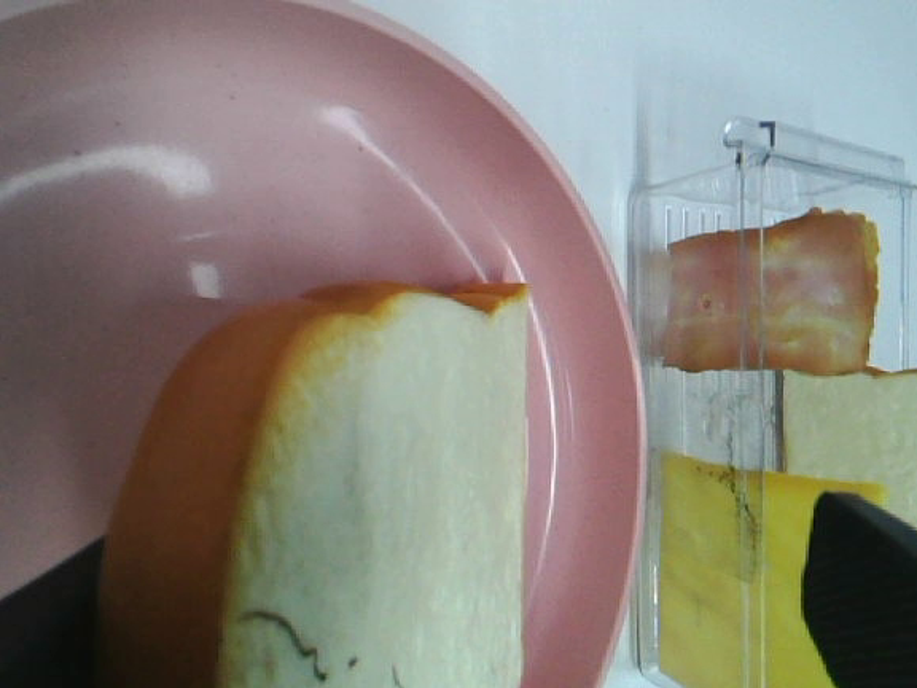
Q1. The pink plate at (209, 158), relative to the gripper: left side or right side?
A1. Going by the photo, left.

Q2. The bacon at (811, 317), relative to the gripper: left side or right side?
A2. Going by the photo, right.

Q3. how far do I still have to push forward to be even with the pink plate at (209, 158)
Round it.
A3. That'd be 6 cm.

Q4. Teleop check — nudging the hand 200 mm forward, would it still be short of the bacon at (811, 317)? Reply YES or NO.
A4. NO

